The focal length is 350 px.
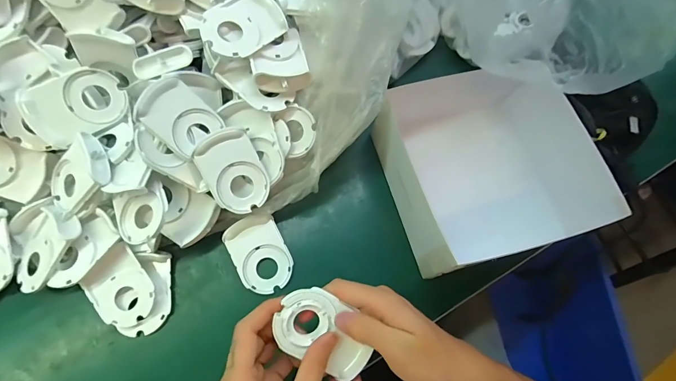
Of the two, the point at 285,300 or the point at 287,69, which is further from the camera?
the point at 287,69

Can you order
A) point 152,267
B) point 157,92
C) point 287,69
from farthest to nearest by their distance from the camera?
point 152,267, point 287,69, point 157,92

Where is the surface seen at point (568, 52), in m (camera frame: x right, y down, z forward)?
(0.282, -0.169, 0.427)

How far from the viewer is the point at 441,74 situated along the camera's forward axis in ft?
1.82

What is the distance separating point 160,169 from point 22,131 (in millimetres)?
144

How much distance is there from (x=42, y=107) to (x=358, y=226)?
1.101ft

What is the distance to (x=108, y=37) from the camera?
33.5 centimetres

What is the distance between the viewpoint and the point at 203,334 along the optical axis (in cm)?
35.7

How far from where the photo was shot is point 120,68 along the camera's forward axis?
0.36m

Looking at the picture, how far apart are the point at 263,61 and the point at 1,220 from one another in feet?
0.99

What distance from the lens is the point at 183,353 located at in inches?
13.76

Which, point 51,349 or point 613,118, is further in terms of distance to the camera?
point 613,118

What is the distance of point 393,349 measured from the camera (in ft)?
0.86

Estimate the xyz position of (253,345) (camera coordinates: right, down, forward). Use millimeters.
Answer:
(-63, 114, 258)

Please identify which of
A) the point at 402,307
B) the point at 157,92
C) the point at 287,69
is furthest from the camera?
the point at 287,69

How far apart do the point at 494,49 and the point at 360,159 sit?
0.638 feet

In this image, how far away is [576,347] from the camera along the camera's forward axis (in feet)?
3.57

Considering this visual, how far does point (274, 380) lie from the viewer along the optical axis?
0.953 ft

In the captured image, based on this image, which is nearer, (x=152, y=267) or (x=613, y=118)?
(x=152, y=267)

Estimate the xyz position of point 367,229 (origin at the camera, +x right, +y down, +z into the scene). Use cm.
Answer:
(3.5, 4.7, 41.8)

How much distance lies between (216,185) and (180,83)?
4.03 inches

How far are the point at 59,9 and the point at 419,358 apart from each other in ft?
1.51

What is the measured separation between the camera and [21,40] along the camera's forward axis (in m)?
0.33
